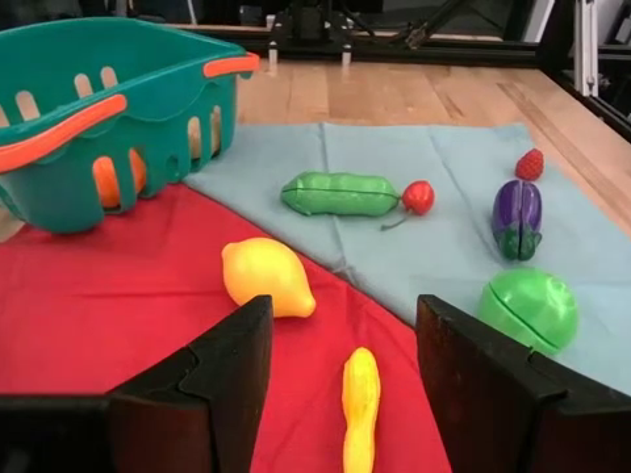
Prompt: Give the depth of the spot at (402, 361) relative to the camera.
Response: 0.22 m

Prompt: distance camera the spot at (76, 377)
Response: 0.20 m

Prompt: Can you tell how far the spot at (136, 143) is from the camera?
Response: 0.28 m

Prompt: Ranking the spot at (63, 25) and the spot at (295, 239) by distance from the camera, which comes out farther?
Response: The spot at (63, 25)

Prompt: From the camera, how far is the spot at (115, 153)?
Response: 0.27 m

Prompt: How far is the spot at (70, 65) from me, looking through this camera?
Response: 0.36 m

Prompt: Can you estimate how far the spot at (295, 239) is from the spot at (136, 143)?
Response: 0.12 m

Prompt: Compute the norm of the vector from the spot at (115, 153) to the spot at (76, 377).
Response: 0.14 m

